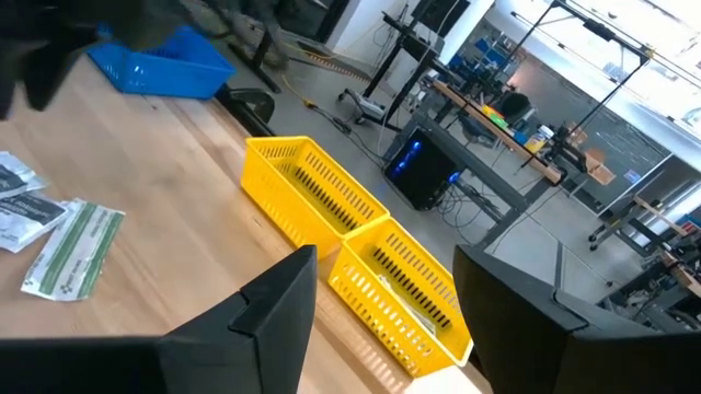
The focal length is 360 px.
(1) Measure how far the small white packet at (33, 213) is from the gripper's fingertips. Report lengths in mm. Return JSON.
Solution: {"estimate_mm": 274}
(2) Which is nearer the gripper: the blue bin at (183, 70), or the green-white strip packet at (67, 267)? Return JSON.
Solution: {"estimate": "green-white strip packet"}
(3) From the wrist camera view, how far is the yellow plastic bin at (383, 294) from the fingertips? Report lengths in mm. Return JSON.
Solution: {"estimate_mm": 224}
